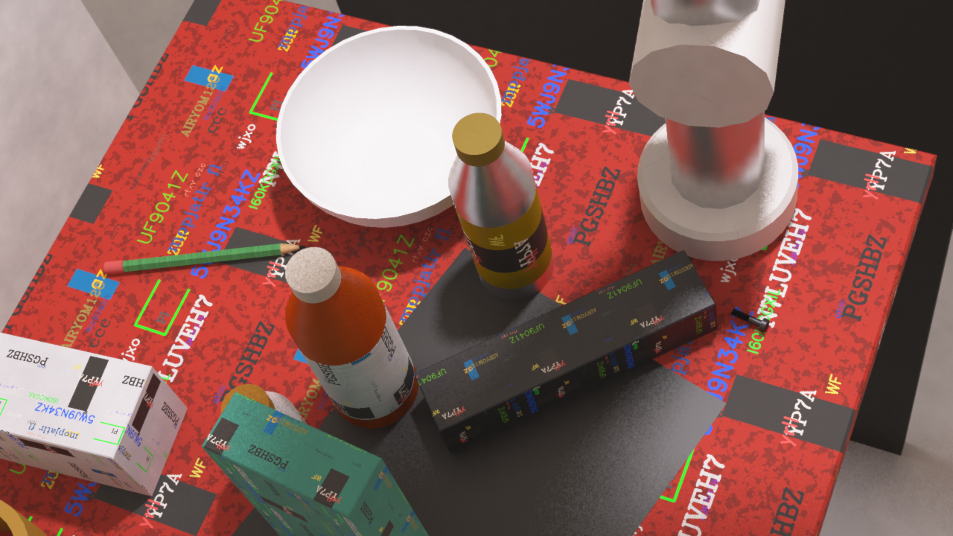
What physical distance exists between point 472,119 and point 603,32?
1.501 feet

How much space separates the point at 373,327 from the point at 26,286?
605 millimetres

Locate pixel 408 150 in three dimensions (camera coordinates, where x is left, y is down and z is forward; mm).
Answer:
(50, -85, 1090)

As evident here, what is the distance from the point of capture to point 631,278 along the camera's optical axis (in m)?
0.972

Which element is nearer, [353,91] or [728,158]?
[728,158]

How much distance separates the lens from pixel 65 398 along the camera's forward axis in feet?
3.158

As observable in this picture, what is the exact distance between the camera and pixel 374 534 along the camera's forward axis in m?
0.823

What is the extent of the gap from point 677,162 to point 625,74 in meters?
0.419

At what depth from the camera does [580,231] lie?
1039mm

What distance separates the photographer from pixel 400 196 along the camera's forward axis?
1073 mm

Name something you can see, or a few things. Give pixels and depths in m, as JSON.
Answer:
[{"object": "bolt", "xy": [752, 320], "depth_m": 0.978}]

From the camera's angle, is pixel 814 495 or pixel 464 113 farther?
pixel 464 113

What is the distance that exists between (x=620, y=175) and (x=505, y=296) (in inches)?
4.82

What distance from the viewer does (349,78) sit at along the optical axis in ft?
3.593

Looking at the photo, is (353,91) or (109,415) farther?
(353,91)

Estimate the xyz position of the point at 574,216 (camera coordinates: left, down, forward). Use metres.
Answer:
(-0.068, -0.036, 1.046)

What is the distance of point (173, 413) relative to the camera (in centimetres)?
100.5

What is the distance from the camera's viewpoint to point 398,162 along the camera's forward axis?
1.087 metres
